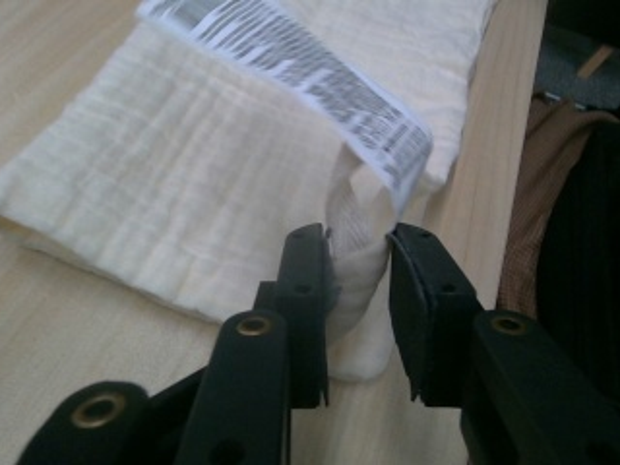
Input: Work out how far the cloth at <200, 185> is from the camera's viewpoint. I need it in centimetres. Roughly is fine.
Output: 15 centimetres
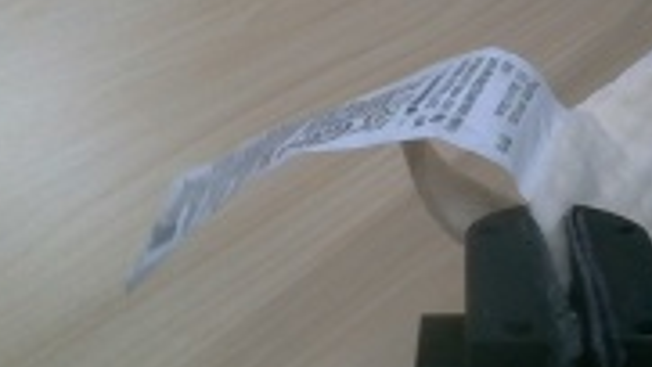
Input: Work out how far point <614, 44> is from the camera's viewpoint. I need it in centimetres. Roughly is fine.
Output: 38 centimetres
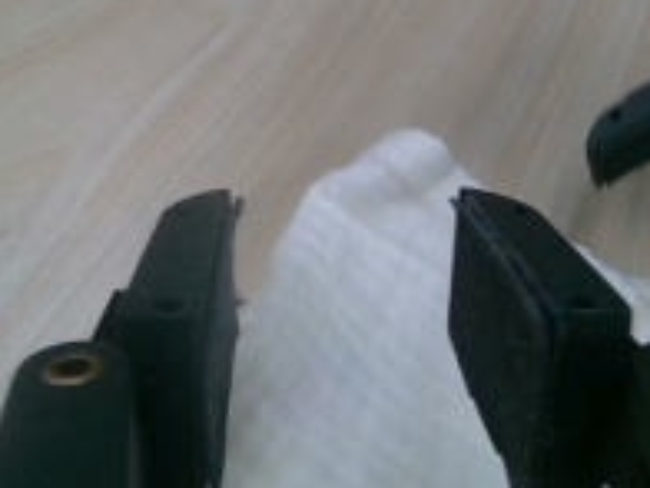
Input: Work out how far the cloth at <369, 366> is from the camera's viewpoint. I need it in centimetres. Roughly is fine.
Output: 17 centimetres
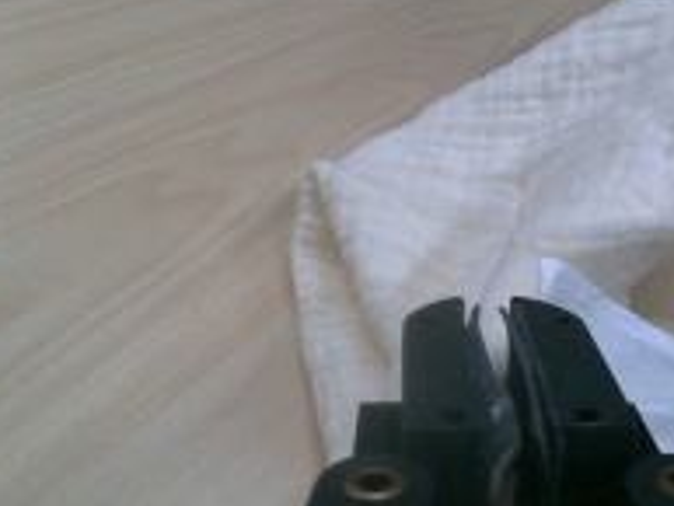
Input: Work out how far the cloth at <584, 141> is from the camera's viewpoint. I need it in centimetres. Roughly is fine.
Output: 21 centimetres
